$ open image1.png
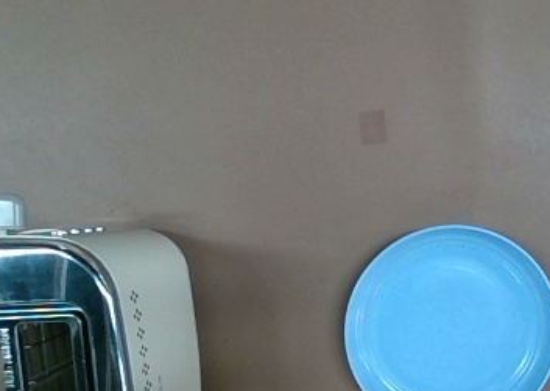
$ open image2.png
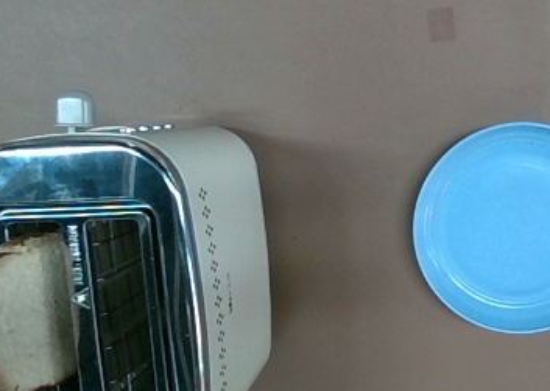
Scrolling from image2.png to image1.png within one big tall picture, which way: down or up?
up
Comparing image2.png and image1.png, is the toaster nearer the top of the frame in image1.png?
no
